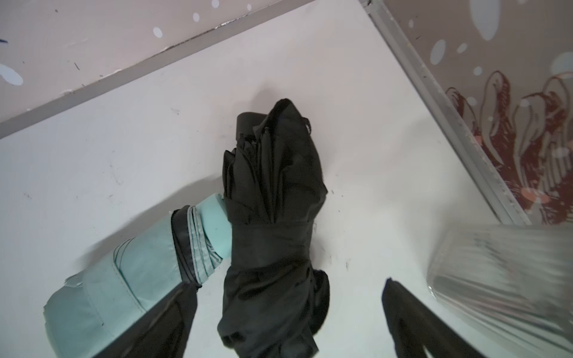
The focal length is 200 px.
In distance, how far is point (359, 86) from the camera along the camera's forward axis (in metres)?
0.228

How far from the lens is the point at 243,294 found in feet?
0.448

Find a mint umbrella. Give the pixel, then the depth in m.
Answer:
(108,288), 0.160 m

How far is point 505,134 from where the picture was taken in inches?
9.05

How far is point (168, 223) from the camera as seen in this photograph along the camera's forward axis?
170mm

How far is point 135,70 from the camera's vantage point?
0.245 m

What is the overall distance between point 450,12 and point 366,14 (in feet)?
0.321

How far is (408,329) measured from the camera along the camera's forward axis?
7.4cm

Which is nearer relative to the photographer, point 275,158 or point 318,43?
point 275,158

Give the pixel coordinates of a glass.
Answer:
(503, 278)

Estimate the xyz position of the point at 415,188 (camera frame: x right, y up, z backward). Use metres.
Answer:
(0.132, -0.010, -0.205)

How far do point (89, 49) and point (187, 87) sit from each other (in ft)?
0.411

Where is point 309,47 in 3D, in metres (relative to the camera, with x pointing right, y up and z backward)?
(0.027, 0.145, -0.240)

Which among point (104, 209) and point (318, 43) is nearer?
point (104, 209)

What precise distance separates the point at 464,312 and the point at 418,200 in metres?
0.091

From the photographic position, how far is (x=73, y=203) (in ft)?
0.691

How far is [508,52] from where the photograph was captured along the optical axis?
8.11 inches

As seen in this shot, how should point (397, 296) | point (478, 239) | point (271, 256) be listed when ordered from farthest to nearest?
point (478, 239), point (271, 256), point (397, 296)

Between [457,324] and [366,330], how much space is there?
0.083m
